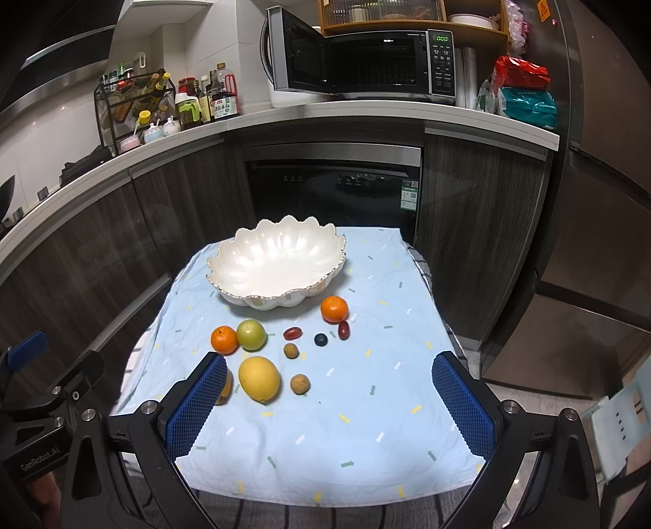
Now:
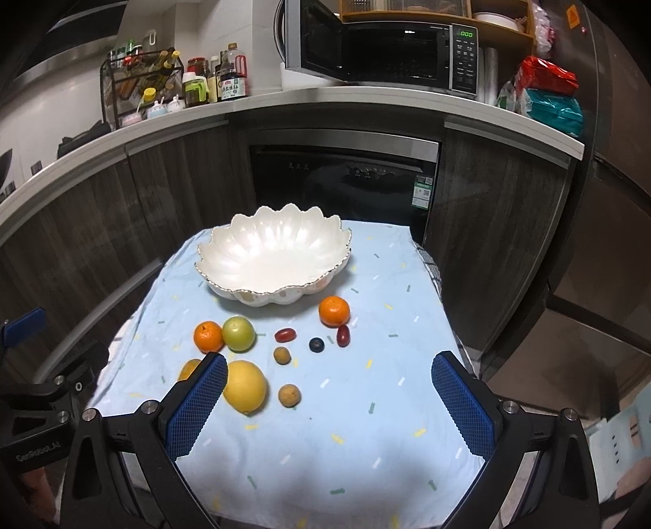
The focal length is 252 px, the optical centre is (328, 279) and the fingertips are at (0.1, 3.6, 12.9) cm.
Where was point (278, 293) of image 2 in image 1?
[284, 296]
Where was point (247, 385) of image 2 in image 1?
[263, 377]
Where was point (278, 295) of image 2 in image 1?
[284, 298]
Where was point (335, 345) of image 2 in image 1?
[337, 339]
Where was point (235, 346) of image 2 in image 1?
[249, 346]
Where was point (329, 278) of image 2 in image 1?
[328, 280]
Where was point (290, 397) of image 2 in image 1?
[301, 385]
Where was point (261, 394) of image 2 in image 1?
[275, 385]
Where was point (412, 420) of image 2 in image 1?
[409, 399]
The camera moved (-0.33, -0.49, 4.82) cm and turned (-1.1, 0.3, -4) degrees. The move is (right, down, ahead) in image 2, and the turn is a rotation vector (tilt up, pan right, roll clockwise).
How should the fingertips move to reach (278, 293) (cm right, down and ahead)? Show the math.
Same point in image 1: (284, 296)
Lens distortion: small
With the camera's turn undone = (284, 296) rotated by (1.1, -0.3, 4) degrees = (282, 288)
Disparity in y = 288 - 293 = -5 px, too small to triangulate
Estimated depth ≈ 33.4 cm
Right of the camera ≈ -6.8 cm
Down from the camera ≈ 1.8 cm
Offset = (right, down, depth) - fingertips = (-6.8, 1.8, 33.4) - (0.1, 3.6, 12.9) = (-6.9, -1.8, 20.5) cm
Between the fingers? no
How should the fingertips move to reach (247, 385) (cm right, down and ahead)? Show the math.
Same point in image 1: (263, 377)
Lens distortion: too large to triangulate
Estimated depth ≈ 24.5 cm
Right of the camera ≈ -8.8 cm
Down from the camera ≈ 11.5 cm
Offset = (right, down, depth) - fingertips = (-8.8, 11.5, 24.5) - (0.1, 3.6, 12.9) = (-8.9, 7.9, 11.6) cm
Between the fingers? no
